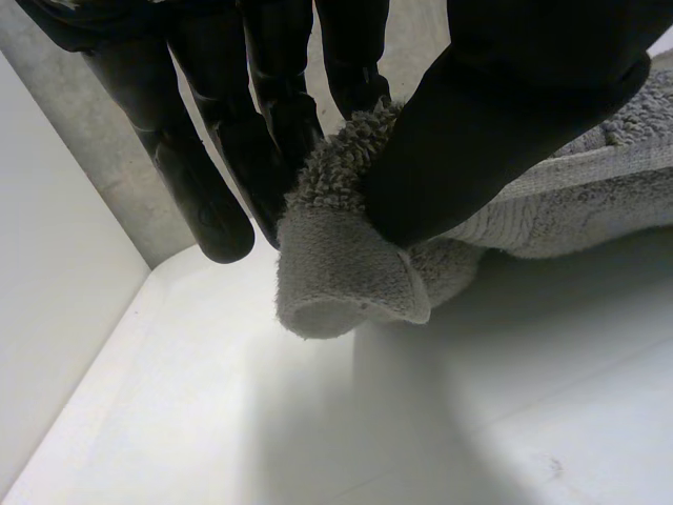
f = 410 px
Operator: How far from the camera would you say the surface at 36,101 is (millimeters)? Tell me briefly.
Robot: The surface at 36,101 appears at a camera distance of 564 millimeters.
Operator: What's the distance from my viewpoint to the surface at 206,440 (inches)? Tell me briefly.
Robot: The surface at 206,440 appears at a camera distance of 9.7 inches.
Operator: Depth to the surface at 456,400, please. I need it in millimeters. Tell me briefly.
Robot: Relative to the camera, the surface at 456,400 sits at a depth of 189 millimeters.
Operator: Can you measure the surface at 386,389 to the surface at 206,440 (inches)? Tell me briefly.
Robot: Measured point to point, the surface at 386,389 and the surface at 206,440 are 4.6 inches apart.
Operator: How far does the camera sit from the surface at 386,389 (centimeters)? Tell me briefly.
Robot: The z-distance from the camera to the surface at 386,389 is 21.6 centimeters.
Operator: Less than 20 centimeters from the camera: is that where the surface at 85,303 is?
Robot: nope
